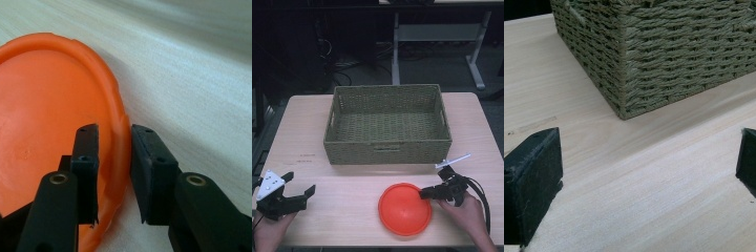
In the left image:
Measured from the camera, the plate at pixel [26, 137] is 0.135 m away.
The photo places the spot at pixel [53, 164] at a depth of 0.117 m.
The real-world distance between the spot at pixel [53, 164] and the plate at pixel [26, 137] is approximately 0.032 m.
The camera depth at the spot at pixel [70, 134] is 0.118 m.
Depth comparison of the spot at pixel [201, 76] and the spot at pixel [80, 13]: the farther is the spot at pixel [80, 13].
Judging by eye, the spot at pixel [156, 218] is 0.073 m from the camera.
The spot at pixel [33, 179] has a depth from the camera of 0.121 m.
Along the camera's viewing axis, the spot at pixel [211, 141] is 0.115 m out.
